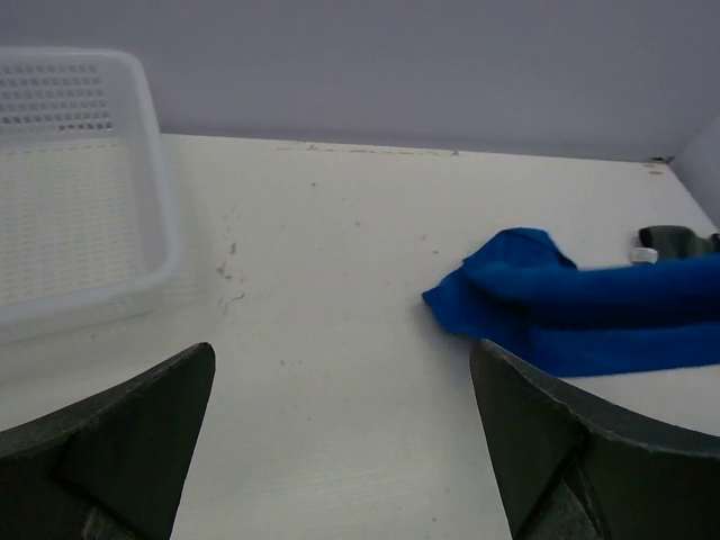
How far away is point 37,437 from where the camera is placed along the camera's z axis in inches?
2.86

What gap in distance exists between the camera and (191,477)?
372 mm

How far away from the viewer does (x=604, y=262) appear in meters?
0.635

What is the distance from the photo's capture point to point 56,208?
0.493m

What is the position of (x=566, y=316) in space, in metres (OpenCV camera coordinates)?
(0.176, 0.038, 0.386)

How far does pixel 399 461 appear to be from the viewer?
41.5 cm

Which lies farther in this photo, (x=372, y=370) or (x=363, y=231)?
(x=363, y=231)

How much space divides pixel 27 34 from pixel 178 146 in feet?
0.614

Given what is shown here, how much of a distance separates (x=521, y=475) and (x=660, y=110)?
862 millimetres

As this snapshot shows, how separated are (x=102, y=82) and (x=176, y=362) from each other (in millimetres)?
554

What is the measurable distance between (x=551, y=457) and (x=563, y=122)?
0.762 meters

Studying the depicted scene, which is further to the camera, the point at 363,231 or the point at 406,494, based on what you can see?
the point at 363,231

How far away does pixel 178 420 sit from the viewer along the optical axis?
0.116 metres

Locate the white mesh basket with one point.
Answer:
(146, 203)

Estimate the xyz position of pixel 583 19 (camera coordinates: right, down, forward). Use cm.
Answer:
(29.1, -34.2, 58.4)

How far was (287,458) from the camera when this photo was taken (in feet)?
1.302

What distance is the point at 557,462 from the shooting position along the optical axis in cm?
8.5

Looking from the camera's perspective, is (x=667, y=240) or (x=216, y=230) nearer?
(x=216, y=230)
